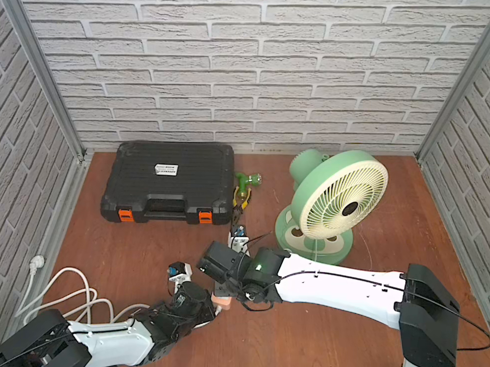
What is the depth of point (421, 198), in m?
1.12
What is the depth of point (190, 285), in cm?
72.4
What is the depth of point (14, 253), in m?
0.91
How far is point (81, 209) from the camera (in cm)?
108.2
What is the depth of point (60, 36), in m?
0.95
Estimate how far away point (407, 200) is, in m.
1.11
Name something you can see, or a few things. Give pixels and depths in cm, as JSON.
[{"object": "black tool case", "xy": [176, 182], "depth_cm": 105.9}, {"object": "green hose nozzle", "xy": [254, 180], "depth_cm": 111.7}, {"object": "yellow black pliers", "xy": [238, 208], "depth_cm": 107.1}, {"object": "white power strip cable", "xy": [36, 263], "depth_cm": 98.7}, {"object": "green desk fan", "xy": [332, 197], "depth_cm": 76.9}]
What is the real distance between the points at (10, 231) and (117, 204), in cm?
26.3
